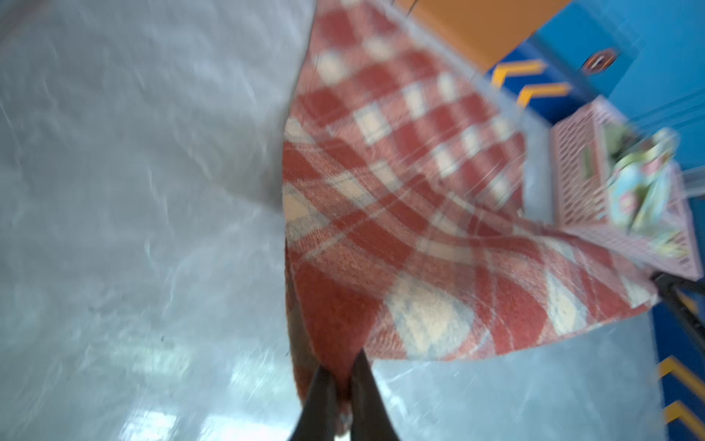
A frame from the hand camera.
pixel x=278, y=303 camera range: 25.5cm
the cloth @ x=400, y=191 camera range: 32.0cm
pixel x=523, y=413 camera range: 35.5cm
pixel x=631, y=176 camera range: 49.5cm
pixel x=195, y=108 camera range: 26.2cm
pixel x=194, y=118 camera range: 25.9cm
